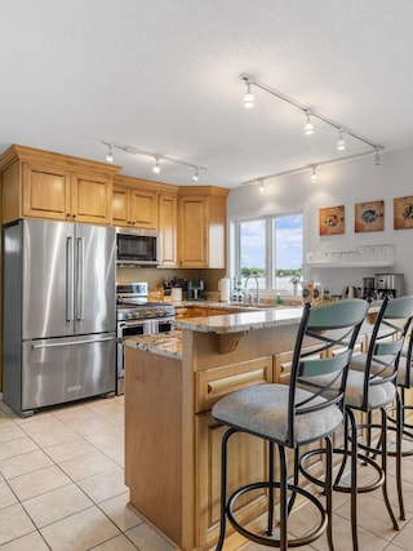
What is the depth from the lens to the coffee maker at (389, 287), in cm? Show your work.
Opposite edges: (375, 285), (404, 285)
True span across the line of sight ≈ 26.9 cm
Span in pixels = 404 − 375 = 29 px
Focal length ≈ 390 px
Distance = focal length × true span / span in pixels = 390 × 26.9 / 29 = 361.8 cm
